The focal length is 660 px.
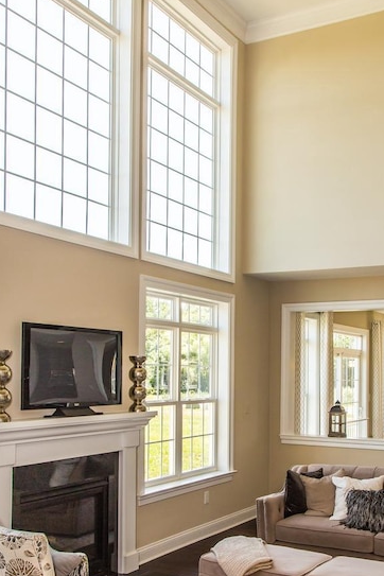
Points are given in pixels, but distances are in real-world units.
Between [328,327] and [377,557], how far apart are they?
3.82 metres

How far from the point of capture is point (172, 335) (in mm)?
6336

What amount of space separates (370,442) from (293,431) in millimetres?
992

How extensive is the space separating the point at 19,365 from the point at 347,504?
276 cm

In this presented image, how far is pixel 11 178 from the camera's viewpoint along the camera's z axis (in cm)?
476

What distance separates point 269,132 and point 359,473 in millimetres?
3856

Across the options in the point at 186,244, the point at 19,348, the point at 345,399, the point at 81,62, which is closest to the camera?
the point at 19,348

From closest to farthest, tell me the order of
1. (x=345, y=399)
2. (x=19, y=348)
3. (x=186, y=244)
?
1. (x=19, y=348)
2. (x=186, y=244)
3. (x=345, y=399)

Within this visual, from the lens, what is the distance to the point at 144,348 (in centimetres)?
578

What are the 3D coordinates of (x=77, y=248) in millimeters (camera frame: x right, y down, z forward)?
(-843, -281, 5065)

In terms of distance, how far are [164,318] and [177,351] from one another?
0.36 metres

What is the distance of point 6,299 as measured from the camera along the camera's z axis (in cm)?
444

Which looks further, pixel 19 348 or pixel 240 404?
pixel 240 404

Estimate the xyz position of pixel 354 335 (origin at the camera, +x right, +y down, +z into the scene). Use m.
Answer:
(2.26, 0.66, 9.08)

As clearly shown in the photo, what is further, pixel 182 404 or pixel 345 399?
pixel 345 399

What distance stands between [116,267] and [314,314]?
343cm

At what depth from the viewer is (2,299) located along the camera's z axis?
173 inches

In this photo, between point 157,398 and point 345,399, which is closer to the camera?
point 157,398

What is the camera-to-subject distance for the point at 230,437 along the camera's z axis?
694cm

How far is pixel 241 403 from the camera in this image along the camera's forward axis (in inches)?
285

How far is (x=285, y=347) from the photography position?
7.88 meters

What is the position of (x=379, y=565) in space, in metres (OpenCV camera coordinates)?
(1.13, 1.67, 3.77)

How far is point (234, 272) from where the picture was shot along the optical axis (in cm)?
722
